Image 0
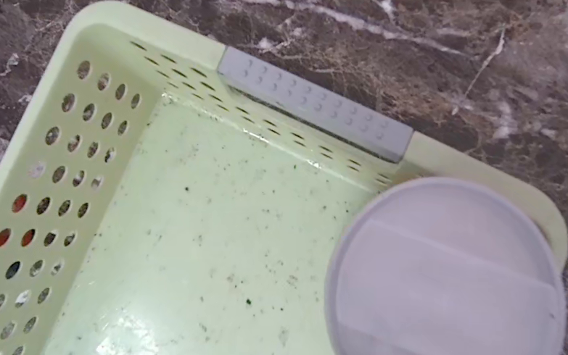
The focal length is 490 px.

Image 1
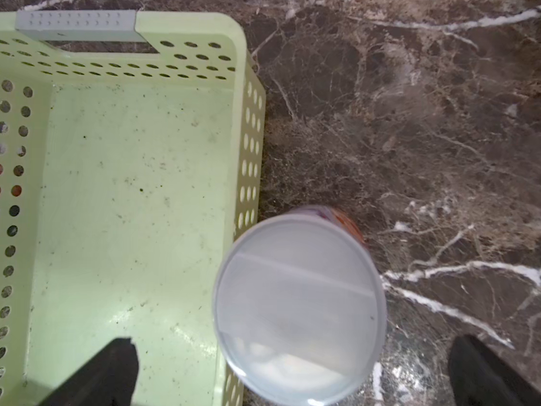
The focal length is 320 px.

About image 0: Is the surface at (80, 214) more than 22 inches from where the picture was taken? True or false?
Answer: false
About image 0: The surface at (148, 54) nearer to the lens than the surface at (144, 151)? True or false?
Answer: true
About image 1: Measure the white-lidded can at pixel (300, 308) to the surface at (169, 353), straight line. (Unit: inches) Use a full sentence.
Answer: The Euclidean distance from the white-lidded can at pixel (300, 308) to the surface at (169, 353) measures 7.2 inches.
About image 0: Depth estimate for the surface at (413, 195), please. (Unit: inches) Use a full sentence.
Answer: The photo places the surface at (413, 195) at a depth of 5.5 inches.
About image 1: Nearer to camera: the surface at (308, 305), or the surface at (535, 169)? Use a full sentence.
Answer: Of the two, the surface at (308, 305) and the surface at (535, 169), the one nearest the camera is the surface at (308, 305).
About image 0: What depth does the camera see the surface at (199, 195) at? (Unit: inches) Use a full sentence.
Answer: The photo places the surface at (199, 195) at a depth of 10.6 inches.
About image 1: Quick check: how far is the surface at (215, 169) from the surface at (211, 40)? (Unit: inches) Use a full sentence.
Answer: Measured in 3D, the distance from the surface at (215, 169) to the surface at (211, 40) is 3.9 inches.
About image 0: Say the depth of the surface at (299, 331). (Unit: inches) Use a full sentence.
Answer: Looking through the camera, the surface at (299, 331) is about 10.1 inches away.
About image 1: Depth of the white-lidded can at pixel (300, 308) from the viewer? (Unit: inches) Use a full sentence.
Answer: The photo places the white-lidded can at pixel (300, 308) at a depth of 4.9 inches.
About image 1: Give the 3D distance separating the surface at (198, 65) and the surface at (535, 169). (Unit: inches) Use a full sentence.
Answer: Going straight from the surface at (198, 65) to the surface at (535, 169) covers 9.3 inches.
